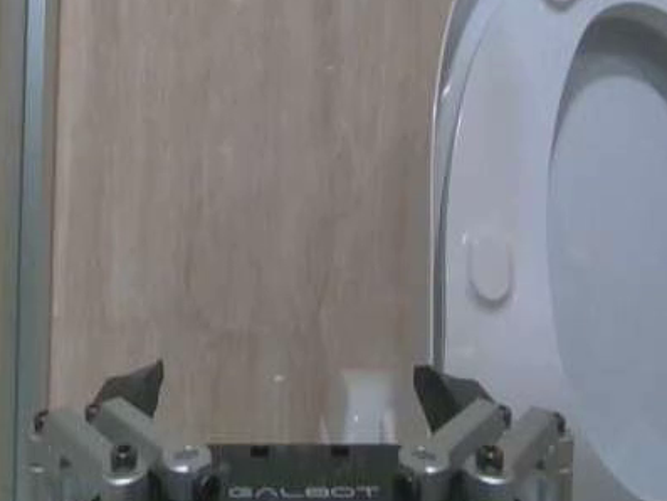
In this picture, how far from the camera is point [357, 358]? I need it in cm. 73.7 centimetres
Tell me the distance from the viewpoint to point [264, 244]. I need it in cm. 71.1 centimetres
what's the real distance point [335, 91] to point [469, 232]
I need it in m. 0.354 metres
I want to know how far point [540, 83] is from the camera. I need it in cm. 46.0 centimetres
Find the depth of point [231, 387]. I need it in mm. 702 millimetres
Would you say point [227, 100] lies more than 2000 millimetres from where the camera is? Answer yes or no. no
